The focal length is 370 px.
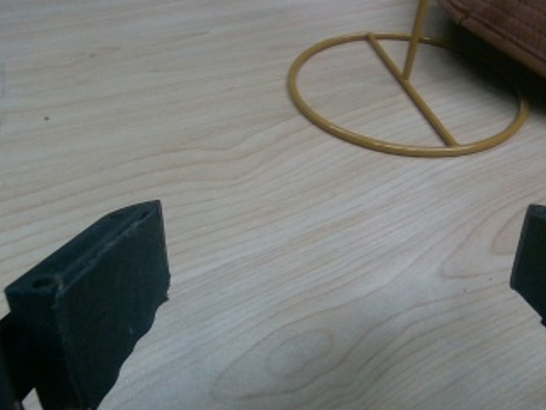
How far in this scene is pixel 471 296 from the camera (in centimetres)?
14.0

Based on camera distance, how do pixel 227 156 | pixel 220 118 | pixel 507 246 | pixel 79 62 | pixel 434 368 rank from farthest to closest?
pixel 79 62, pixel 220 118, pixel 227 156, pixel 507 246, pixel 434 368

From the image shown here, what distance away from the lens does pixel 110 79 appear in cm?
27.3

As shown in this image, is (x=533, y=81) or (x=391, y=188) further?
(x=533, y=81)

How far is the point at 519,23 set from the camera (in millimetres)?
213

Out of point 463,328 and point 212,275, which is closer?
point 463,328

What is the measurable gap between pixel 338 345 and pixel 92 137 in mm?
183

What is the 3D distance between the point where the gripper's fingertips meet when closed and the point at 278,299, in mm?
48

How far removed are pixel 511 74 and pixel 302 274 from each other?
0.232 meters

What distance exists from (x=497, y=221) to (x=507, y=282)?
1.35 inches

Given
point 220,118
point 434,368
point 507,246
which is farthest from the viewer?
point 220,118

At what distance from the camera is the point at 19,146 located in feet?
0.734

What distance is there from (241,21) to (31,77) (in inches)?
6.86

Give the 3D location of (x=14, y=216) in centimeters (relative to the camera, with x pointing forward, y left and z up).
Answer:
(18.5, 12.1, -0.5)

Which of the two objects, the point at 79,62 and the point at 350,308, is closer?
the point at 350,308

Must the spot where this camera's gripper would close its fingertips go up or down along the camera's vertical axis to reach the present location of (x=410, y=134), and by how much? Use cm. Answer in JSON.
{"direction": "up", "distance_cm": 5.0}

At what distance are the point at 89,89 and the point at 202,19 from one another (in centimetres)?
13.6

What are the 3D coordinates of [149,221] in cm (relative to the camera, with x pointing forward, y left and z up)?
(8.5, 2.7, -0.4)

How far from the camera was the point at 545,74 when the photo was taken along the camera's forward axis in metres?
0.214

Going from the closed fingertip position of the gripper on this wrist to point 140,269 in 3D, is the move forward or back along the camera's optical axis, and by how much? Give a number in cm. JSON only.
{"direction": "back", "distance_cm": 3.0}

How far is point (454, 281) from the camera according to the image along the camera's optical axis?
145mm

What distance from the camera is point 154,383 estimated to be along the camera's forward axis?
0.420 ft

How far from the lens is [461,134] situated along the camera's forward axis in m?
0.212

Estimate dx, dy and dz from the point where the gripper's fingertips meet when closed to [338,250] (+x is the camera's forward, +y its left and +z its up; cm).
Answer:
(4.8, -0.9, -1.2)

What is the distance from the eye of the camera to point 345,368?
0.413 ft

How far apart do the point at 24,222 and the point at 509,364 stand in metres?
0.211

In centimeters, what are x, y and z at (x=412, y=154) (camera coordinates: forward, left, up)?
(19.9, -7.7, 2.8)
